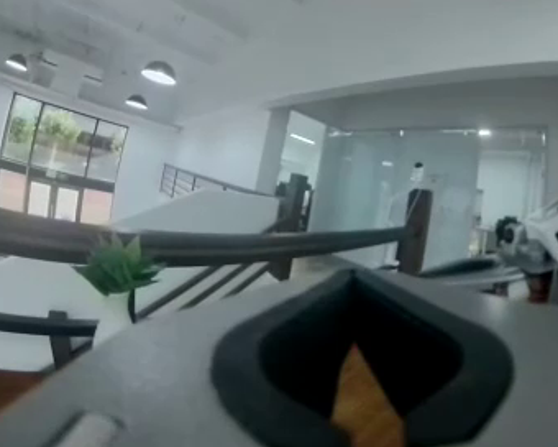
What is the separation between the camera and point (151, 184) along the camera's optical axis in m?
7.521

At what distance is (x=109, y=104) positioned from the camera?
20.011 ft

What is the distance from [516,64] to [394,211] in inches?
139.45

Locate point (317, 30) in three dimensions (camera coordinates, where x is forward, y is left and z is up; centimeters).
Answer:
(268.1, -42.3, 261.5)

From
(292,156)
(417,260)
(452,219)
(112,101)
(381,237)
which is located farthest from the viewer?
(112,101)

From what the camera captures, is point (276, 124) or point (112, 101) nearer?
point (276, 124)

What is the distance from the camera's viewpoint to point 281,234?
3.433 feet

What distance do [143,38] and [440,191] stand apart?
7.192 m

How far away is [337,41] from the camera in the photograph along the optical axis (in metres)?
2.424

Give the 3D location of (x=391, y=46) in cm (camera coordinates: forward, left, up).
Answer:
(187.9, -109.3, 175.7)

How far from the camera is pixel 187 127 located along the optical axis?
6.824 metres

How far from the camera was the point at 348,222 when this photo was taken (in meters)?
5.256

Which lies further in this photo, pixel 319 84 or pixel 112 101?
pixel 112 101

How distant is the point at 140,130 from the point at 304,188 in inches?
248.15

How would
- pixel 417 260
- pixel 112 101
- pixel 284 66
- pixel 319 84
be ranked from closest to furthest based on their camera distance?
pixel 417 260 < pixel 319 84 < pixel 284 66 < pixel 112 101

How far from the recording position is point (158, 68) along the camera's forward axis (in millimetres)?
3491

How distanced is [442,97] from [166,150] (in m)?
7.635

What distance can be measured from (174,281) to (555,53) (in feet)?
12.224

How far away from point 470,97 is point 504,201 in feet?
6.300

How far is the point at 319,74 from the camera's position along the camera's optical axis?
2657mm

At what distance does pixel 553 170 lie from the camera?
7.149ft

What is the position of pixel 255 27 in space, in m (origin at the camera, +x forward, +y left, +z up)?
(3.905, 0.663, 3.738)

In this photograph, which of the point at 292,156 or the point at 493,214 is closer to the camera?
the point at 493,214
